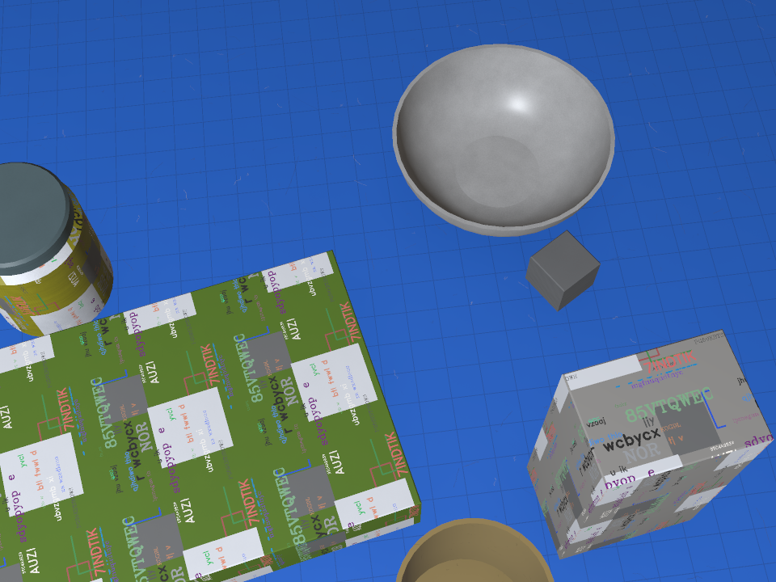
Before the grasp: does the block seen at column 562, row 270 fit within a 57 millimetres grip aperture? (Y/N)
Y
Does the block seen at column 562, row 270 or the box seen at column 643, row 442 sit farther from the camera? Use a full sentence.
Of the two, the block seen at column 562, row 270 and the box seen at column 643, row 442, the farther is the block.
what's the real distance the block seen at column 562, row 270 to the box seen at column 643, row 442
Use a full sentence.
Going straight from the block seen at column 562, row 270 to the box seen at column 643, row 442 covers 219 millimetres.
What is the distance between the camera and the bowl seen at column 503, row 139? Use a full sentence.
The bowl seen at column 503, row 139 is at a depth of 827 millimetres.
